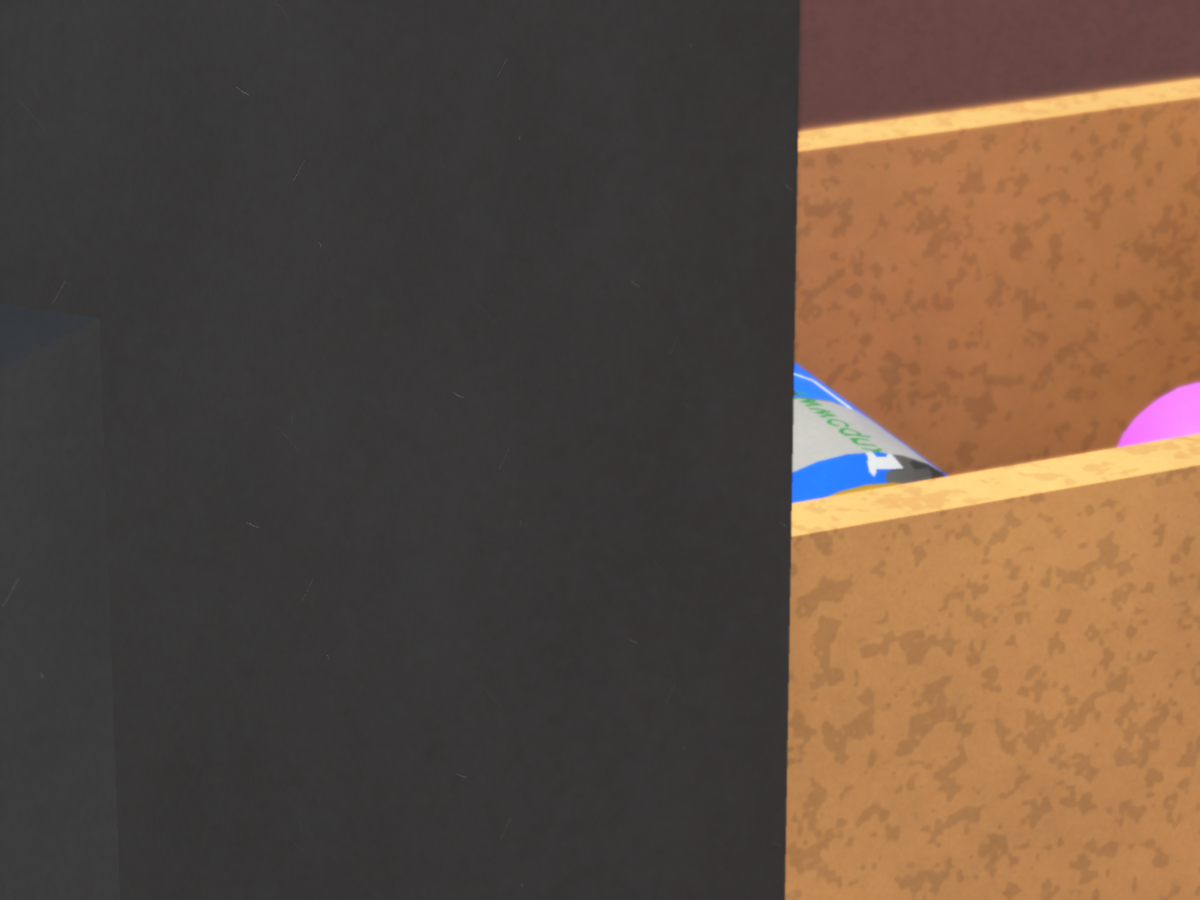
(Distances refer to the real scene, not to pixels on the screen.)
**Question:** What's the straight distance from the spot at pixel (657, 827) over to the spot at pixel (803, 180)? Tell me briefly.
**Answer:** Roughly 27.0 centimeters.

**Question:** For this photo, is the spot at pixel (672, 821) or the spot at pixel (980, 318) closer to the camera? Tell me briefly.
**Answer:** The spot at pixel (672, 821) is nearer.

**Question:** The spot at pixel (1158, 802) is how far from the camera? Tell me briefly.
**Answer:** Looks like 74.5 centimeters.

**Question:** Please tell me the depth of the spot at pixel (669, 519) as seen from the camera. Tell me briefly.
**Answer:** Estimated at 64.2 centimeters.

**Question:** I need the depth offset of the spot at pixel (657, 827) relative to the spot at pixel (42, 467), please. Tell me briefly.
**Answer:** It's 21.8 centimeters deeper.

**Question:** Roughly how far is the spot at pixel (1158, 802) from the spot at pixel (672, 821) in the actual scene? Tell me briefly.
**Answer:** Roughly 11.7 centimeters.

